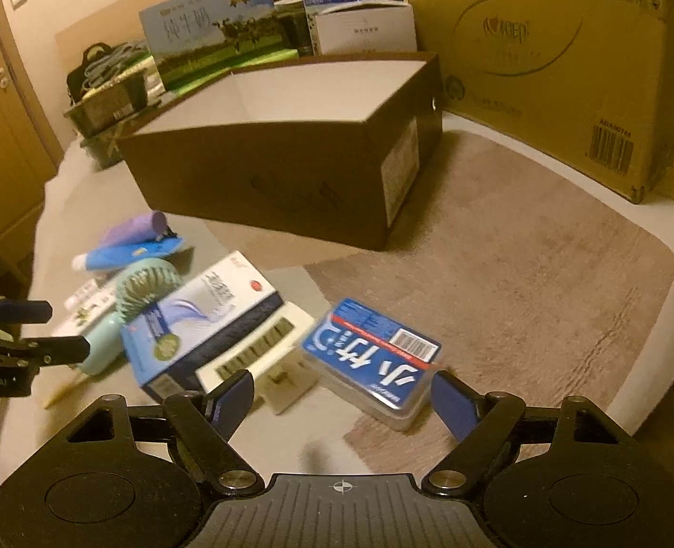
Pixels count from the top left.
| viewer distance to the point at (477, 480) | 2.2 inches |
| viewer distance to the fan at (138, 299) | 9.9 inches |
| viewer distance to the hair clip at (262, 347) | 9.1 inches |
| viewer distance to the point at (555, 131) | 14.0 inches |
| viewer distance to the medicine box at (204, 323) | 9.1 inches |
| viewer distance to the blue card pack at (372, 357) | 8.0 inches |
